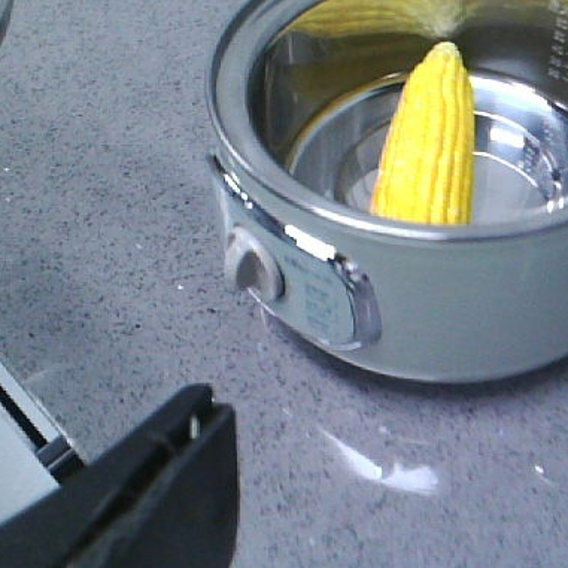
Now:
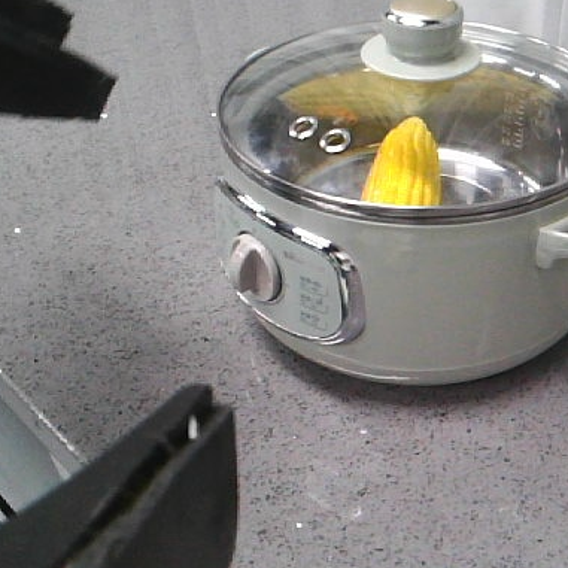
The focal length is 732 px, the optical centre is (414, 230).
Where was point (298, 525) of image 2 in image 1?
[311, 542]
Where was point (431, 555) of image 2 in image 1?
out of view
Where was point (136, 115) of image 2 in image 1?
[133, 16]
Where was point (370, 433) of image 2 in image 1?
[390, 431]
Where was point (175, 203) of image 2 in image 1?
[177, 133]
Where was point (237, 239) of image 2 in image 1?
[232, 232]
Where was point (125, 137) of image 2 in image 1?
[122, 46]
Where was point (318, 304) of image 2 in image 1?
[326, 313]
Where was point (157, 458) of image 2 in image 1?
on the gripper
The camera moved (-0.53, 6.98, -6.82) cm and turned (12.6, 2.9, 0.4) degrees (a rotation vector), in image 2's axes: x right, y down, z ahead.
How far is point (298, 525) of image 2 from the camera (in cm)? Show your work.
Same point in image 1: (311, 542)
Lens distortion: small
Without the rotation = (311, 542) rotated by (-12.6, -2.9, -0.4) degrees = (259, 761)
Disparity in y = 761 - 525 = 236 px
Pixels from centre = 761 - 230 = 531 px
Depth = (focal length * move down - pixels from centre * move ahead) / disparity = (732 * 6.98 - 531 * (-6.82)) / 236 = (5109.36 - (-3621.42)) / 236 = 8730.78 / 236 = 37.0 cm
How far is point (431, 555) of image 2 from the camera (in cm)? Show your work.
Same point in image 1: out of view, so can't triangulate
Depth: about 35.7 cm
